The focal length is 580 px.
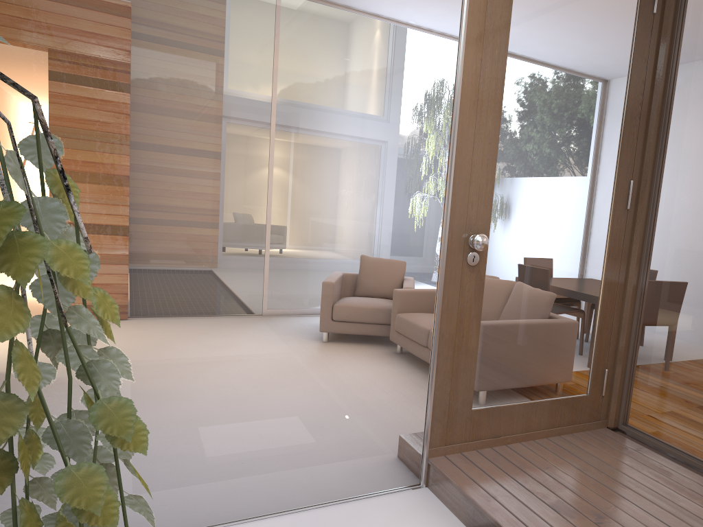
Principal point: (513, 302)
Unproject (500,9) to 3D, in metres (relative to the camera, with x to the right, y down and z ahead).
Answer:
(-0.08, -1.21, 2.38)

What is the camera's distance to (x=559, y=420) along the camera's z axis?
9.76 feet

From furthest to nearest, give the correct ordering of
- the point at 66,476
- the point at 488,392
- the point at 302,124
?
the point at 488,392 > the point at 302,124 > the point at 66,476

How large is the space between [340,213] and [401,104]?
48cm

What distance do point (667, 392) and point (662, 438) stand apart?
240 millimetres

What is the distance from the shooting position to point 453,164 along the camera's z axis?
93.8 inches

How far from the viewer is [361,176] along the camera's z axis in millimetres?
2196

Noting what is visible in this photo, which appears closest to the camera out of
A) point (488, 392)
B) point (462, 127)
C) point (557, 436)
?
point (462, 127)

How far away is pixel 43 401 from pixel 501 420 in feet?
8.46

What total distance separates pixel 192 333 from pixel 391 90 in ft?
3.69

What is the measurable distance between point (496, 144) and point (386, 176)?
51cm

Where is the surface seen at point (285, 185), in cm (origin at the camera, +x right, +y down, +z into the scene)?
(-82, -42, 205)

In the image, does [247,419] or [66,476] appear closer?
[66,476]

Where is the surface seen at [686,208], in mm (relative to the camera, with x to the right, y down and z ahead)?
(831, -460, 2815)

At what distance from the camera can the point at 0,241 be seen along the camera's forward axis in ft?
0.71

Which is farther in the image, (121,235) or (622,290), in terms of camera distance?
(622,290)

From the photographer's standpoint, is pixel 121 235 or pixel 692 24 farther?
pixel 692 24

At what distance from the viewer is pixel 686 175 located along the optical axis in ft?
9.24

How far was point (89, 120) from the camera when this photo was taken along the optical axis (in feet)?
5.64

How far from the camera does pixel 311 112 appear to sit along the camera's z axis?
206cm

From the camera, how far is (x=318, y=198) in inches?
83.6

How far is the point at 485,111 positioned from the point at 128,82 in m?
1.26

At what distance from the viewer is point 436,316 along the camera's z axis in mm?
2475
